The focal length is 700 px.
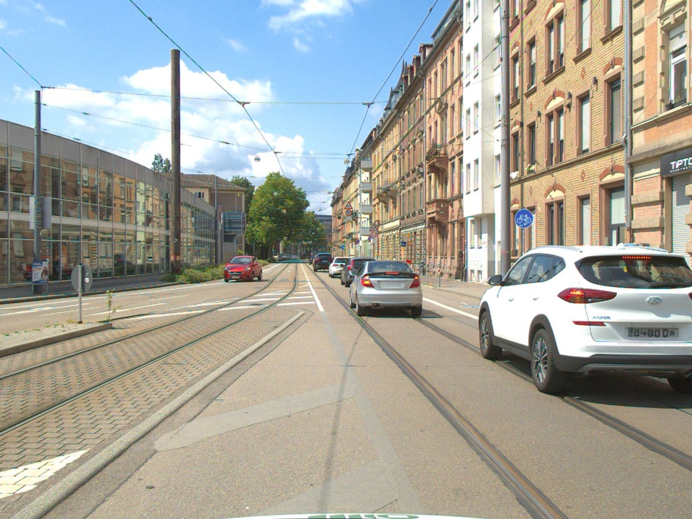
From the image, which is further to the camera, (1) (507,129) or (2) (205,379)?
(1) (507,129)

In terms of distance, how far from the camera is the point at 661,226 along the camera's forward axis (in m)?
18.9

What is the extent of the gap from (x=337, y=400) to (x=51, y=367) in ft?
14.7

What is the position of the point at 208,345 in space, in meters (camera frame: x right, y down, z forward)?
(-2.35, 1.41, 11.90)

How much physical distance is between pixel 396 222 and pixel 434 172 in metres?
20.6

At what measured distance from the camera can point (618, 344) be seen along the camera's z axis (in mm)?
6784

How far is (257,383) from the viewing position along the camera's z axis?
8466 mm

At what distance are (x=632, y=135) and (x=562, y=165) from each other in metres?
5.12

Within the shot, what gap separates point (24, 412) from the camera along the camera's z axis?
696 centimetres

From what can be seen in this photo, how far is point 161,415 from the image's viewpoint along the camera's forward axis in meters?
6.63

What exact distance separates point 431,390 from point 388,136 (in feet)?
222

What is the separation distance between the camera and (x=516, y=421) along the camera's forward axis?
677 centimetres

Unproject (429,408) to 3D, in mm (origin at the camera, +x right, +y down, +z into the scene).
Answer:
(866, 1474, 7280)

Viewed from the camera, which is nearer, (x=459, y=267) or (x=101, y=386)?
(x=101, y=386)

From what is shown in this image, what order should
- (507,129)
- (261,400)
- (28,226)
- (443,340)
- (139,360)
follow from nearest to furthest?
(261,400) < (139,360) < (443,340) < (507,129) < (28,226)

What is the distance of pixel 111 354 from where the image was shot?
10.9 meters

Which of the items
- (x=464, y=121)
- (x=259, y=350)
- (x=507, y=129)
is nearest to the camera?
(x=259, y=350)

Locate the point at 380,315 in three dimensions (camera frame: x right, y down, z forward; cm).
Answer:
(91, 141, 1836)

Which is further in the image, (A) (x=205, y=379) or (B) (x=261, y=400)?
(A) (x=205, y=379)

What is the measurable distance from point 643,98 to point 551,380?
1451 centimetres

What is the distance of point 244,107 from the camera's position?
18.8 m

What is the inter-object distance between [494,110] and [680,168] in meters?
17.5

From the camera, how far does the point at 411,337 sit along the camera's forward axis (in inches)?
532
